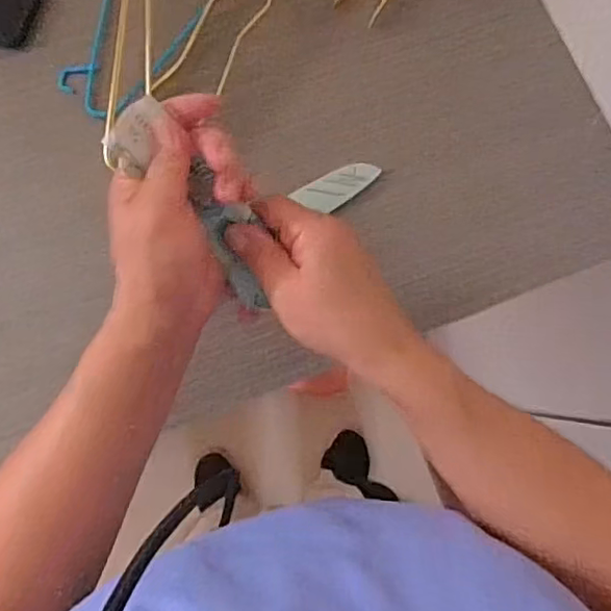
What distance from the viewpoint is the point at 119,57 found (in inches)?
17.66

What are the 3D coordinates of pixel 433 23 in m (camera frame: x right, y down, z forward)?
(0.108, -0.237, 0.475)

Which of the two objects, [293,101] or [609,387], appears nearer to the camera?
[293,101]

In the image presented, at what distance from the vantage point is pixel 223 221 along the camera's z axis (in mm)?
347

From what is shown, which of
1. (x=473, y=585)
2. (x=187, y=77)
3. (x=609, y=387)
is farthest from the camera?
(x=609, y=387)

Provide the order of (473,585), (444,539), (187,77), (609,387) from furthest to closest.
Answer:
(609,387)
(187,77)
(444,539)
(473,585)

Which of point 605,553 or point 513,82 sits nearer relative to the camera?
point 605,553

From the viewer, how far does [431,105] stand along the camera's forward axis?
470 mm

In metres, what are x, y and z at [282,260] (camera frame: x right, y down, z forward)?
(-0.013, -0.027, 0.340)

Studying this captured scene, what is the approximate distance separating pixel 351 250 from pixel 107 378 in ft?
0.474

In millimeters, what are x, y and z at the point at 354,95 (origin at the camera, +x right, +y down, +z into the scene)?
(40, -171, 469)

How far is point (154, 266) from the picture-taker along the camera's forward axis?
0.311 metres

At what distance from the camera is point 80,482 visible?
0.324 metres

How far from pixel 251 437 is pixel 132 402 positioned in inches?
39.77

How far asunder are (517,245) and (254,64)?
247 mm

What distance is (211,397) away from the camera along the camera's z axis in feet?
4.284

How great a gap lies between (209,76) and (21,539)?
1.052ft

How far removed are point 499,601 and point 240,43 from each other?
1.287 feet

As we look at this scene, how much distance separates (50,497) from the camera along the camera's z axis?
1.065 feet

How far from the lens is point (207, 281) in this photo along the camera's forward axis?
1.118 feet

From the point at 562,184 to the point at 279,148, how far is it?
0.221 meters

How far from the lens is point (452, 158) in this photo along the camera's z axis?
0.465 meters

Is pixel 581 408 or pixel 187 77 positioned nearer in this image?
pixel 187 77
